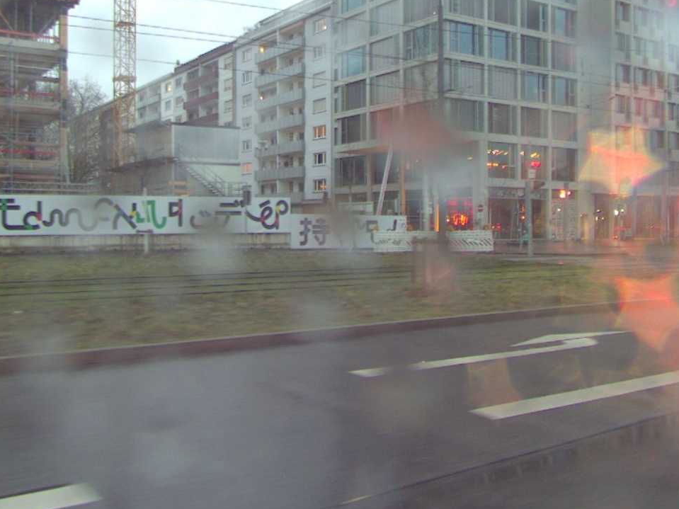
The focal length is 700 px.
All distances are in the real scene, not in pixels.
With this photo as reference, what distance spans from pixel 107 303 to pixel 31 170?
32.9 m

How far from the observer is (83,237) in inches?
1399

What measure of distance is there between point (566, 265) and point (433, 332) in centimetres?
1256

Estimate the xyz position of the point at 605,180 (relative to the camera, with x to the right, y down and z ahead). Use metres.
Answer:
(24.30, -6.81, 69.34)

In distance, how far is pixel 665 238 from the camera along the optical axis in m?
29.0

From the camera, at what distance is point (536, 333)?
901 centimetres

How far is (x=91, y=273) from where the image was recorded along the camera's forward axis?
1730cm

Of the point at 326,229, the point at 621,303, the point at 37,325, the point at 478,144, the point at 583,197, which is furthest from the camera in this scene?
the point at 583,197

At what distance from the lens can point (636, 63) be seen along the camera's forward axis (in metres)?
72.1

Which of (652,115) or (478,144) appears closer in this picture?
(478,144)

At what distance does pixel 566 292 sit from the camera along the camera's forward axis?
12.8m

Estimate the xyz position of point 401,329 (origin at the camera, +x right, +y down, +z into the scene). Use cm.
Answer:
(75, 92, 928)

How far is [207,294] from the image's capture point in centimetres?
1313

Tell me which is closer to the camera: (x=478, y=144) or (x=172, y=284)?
(x=172, y=284)

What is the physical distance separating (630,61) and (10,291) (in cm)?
6974

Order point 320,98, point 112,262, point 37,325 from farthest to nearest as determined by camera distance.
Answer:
1. point 320,98
2. point 112,262
3. point 37,325

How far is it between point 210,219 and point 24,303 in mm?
28072

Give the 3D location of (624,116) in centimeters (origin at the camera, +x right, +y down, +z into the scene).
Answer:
(2662, -1273, 7087)

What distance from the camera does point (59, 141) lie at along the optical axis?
43262 mm

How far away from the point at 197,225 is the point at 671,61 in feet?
190

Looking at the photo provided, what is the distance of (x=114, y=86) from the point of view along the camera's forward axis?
6507 cm

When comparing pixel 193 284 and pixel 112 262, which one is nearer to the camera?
pixel 193 284

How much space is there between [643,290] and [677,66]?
7200cm
